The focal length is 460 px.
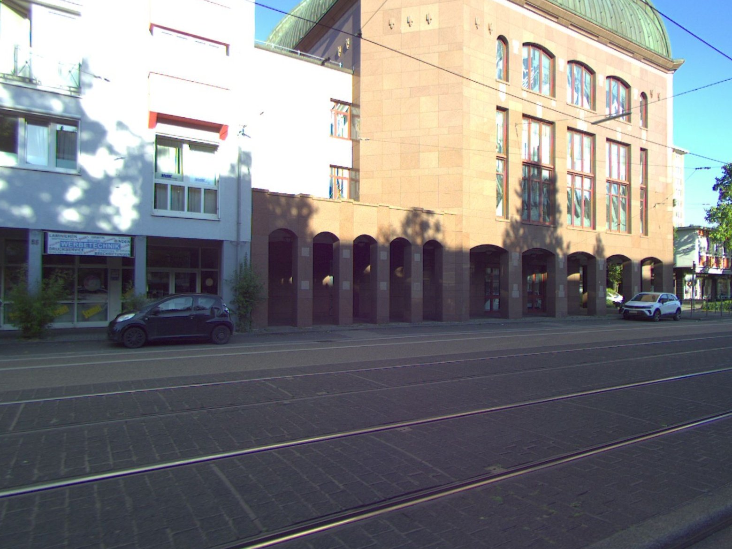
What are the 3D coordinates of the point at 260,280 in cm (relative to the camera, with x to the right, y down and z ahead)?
(-381, 20, 1660)

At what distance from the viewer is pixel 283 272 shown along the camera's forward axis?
21703 millimetres

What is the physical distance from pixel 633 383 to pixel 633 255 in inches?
1008

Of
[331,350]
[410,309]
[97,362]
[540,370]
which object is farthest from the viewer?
[410,309]

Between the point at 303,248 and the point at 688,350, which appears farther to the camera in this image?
the point at 303,248

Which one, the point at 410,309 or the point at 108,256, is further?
the point at 410,309

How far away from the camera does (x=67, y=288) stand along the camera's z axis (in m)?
16.0

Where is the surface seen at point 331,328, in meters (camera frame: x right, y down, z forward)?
(-1.38, 2.03, 18.08)

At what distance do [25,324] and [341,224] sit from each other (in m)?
10.9

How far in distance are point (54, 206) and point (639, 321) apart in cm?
2633

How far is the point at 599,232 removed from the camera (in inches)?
1103

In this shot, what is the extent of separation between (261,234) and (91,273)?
20.7 ft

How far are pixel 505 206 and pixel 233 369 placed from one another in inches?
708

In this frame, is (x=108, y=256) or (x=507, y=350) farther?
(x=108, y=256)

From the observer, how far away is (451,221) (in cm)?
2167

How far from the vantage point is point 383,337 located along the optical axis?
1661 cm

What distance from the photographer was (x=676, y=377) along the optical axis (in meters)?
8.13

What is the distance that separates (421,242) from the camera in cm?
2065

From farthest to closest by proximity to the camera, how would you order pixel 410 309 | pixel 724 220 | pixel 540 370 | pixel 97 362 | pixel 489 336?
pixel 724 220 → pixel 410 309 → pixel 489 336 → pixel 97 362 → pixel 540 370

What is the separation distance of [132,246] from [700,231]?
183 feet

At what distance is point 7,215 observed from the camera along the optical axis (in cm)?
1275

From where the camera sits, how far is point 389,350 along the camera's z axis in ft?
41.4

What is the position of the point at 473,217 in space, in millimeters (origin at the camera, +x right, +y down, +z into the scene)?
(5185, -2652, 22504)
